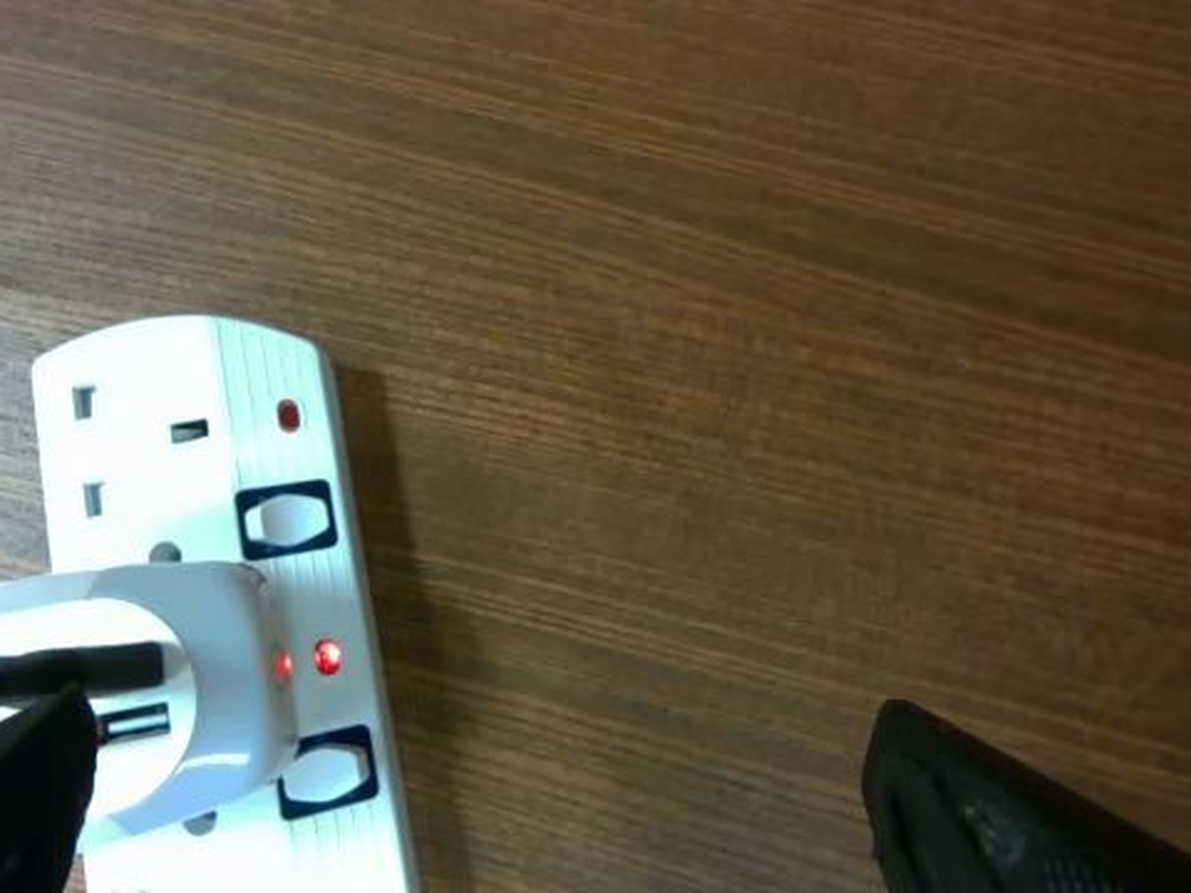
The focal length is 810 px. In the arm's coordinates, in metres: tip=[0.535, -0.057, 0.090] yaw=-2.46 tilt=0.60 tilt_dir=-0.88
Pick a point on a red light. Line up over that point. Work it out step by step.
Red light: at (326, 653)
Spot straight below the gripper: (484, 660)
Error right in the picture: about -0.034 m
Error up in the picture: about 0.004 m
Picture right, in the arm's axes = (cos(yaw), sin(yaw)) = (cos(-2.46), sin(-2.46)) = (-0.777, -0.630)
Picture up, in the arm's axes = (-sin(yaw), cos(yaw)) = (0.630, -0.777)
Move = error right * picture right + error up * picture up = -0.034 * (-0.777, -0.630) + 0.004 * (0.630, -0.777) = (0.029, 0.018) m
Target = tip + move = (0.535, -0.057) + (0.029, 0.018) = (0.564, -0.039) m
Distance to move = sqrt(0.029^2 + 0.018^2) = 0.034 m
Already lined up (within 0.02 m)? 0.034 >= 0.02, so no
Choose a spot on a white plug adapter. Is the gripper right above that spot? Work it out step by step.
White plug adapter: at (199, 733)
Spot straight below the gripper: (484, 660)
Error right in the picture: about -0.048 m
Error up in the picture: about -0.007 m
Picture right, in the arm's axes = (cos(yaw), sin(yaw)) = (cos(-2.46), sin(-2.46)) = (-0.777, -0.630)
Picture up, in the arm's axes = (-sin(yaw), cos(yaw)) = (0.630, -0.777)
Move = error right * picture right + error up * picture up = -0.048 * (-0.777, -0.630) + (-0.007) * (0.630, -0.777) = (0.033, 0.036) m
Target = tip + move = (0.535, -0.057) + (0.033, 0.036) = (0.568, -0.021) m
Distance to move = sqrt(0.033^2 + 0.036^2) = 0.049 m
Lined up (within 0.02 m)? 0.049 >= 0.02, so no
